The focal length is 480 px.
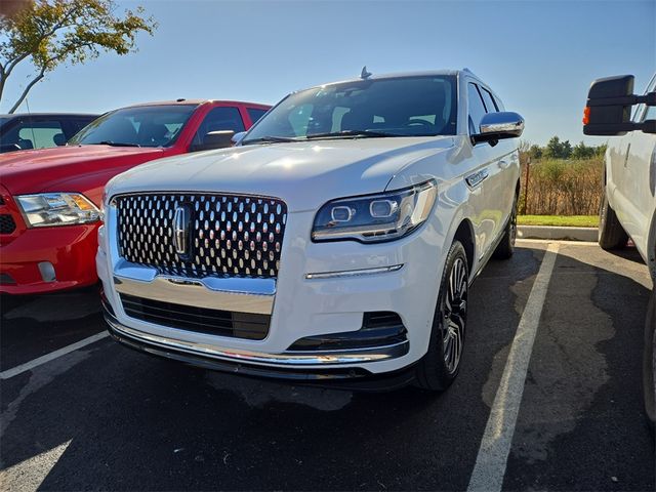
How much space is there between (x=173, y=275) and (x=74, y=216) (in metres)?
1.80

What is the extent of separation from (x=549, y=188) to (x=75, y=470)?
1255cm

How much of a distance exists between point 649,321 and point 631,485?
31.4 inches

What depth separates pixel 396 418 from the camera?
2510 millimetres

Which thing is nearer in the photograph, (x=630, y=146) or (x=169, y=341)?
(x=169, y=341)

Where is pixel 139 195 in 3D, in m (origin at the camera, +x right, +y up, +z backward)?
(-0.97, 0.26, -2.48)

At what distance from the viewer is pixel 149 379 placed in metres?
3.06

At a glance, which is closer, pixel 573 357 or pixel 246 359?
pixel 246 359

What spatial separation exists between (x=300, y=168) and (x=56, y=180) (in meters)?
2.41

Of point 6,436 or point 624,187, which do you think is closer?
point 6,436

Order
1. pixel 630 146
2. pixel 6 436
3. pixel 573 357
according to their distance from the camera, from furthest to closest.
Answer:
pixel 630 146 > pixel 573 357 > pixel 6 436

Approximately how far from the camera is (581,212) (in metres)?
11.8

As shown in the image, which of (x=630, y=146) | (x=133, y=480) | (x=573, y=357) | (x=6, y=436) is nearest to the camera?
(x=133, y=480)

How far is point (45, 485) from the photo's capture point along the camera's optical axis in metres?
2.14

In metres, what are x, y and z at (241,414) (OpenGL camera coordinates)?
(-0.48, -0.93, -2.63)

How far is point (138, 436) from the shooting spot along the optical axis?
2465mm

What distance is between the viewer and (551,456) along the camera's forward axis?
7.08 ft

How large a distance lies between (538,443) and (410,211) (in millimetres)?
1264

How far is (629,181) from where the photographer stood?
12.6ft

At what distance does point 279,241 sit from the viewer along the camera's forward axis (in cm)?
204

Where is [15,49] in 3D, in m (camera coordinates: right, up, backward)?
(-9.39, 5.90, -14.38)

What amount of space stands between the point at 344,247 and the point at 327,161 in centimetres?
50

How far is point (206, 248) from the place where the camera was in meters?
2.21
